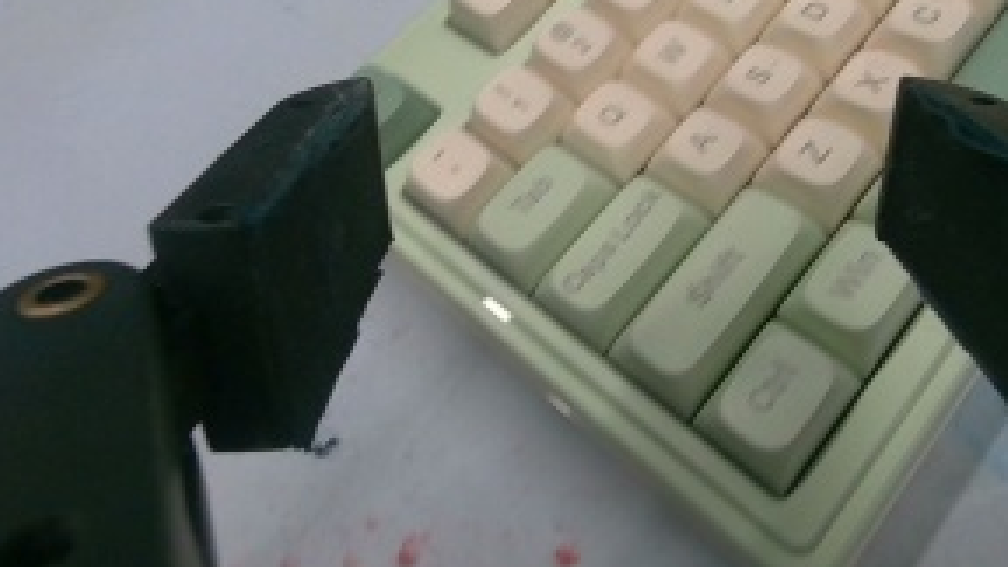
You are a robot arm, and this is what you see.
Would the Ctrl key @ (768, 414) make it through a 3.1 cm-wide passage? yes
Tell me how far into the scene the Ctrl key @ (768, 414) sits, measured from the camera. (Unit: centimeters) 12
